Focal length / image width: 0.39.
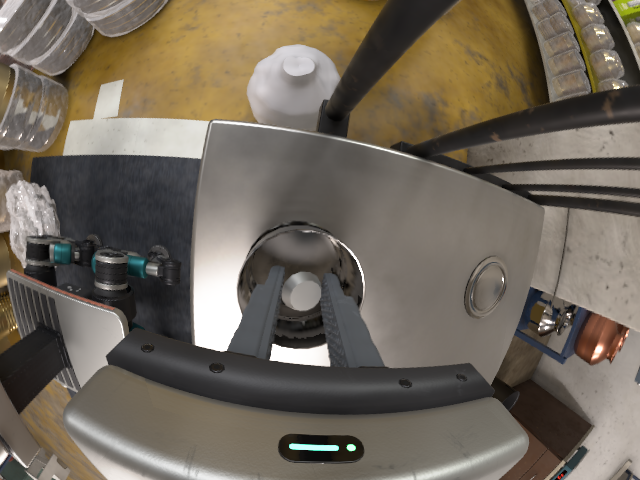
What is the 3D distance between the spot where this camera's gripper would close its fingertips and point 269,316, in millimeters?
87

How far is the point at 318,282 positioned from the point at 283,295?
0.099 feet

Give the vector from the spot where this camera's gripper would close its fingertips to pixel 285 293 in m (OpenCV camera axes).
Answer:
(-0.013, 0.006, -0.015)

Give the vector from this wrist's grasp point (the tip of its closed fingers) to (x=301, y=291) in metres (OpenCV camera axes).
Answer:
(0.000, 0.004, -0.016)

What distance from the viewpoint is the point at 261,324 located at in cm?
10.8

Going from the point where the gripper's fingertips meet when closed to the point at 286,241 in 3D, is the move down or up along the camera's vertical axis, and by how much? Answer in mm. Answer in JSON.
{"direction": "up", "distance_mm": 35}

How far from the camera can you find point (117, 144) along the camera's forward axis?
2.228ft

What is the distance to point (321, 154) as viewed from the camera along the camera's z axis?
25.2 cm

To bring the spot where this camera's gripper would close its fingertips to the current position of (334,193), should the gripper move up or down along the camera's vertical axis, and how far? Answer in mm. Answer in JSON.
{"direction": "up", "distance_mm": 86}

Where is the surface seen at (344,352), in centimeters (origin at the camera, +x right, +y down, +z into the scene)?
(1.1, 4.9, 10.0)

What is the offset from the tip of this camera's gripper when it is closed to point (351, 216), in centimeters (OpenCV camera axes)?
(4.9, -6.2, 6.3)

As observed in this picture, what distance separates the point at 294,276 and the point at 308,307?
0.094 feet

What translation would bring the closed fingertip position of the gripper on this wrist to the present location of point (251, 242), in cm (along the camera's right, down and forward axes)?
(-5.8, -3.4, 5.0)

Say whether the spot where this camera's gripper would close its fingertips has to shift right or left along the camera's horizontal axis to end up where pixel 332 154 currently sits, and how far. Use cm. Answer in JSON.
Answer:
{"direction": "right", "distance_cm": 2.8}

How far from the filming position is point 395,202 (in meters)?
0.274

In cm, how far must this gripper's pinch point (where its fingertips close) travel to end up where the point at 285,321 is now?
5.7

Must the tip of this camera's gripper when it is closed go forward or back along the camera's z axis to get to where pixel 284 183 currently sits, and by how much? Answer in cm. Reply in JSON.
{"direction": "forward", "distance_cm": 4.6}

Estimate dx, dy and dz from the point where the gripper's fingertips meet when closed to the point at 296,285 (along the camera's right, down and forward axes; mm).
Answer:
(-3, -1, -19)

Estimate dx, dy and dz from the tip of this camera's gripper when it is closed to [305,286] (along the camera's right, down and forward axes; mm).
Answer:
(3, 0, -15)

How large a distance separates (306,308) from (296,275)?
2.9cm
